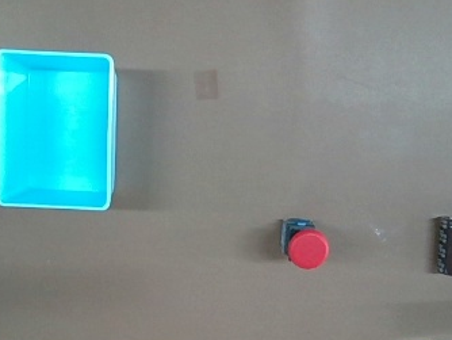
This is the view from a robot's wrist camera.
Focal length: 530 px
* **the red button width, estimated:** 39 mm
